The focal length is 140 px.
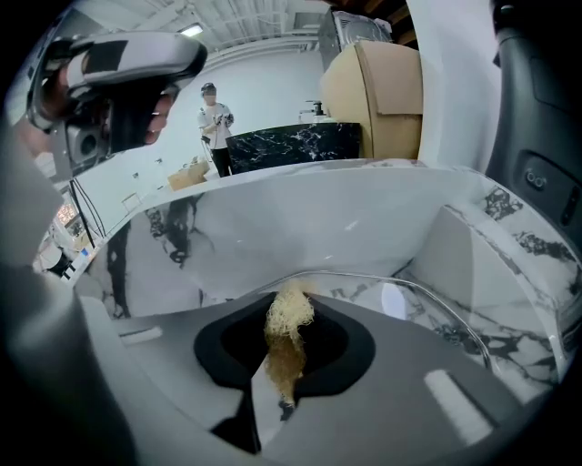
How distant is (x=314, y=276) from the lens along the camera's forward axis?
16.0 cm

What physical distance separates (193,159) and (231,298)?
11.466 ft

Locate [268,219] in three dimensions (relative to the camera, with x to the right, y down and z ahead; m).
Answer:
(-0.017, -0.006, 0.105)

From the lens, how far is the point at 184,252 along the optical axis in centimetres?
12.2

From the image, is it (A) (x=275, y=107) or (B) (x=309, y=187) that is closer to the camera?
(B) (x=309, y=187)

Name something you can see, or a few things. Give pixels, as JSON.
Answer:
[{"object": "person", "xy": [215, 123]}]

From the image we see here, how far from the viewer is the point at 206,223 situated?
0.103 meters

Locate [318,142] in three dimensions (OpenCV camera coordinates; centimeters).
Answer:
(10.5, -31.9, 45.8)

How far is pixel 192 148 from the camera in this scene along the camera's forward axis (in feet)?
7.740

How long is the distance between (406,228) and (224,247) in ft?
0.620

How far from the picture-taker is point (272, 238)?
0.117m

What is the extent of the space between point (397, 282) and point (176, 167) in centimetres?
392.2

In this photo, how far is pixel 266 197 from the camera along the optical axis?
3.69 inches

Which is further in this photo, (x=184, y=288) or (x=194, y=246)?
(x=184, y=288)

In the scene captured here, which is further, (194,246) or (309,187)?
(194,246)

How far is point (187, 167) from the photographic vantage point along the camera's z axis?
2.340 meters

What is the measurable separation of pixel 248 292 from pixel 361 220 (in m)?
0.165

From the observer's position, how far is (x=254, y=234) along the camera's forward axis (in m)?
0.113
